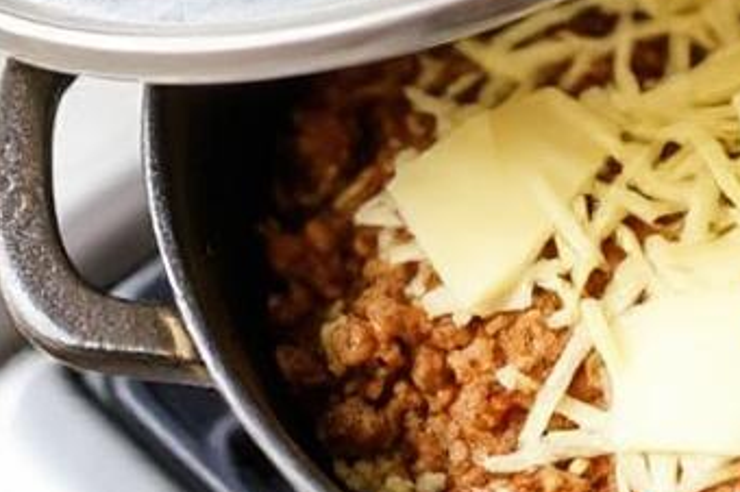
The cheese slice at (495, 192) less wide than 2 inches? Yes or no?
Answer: yes
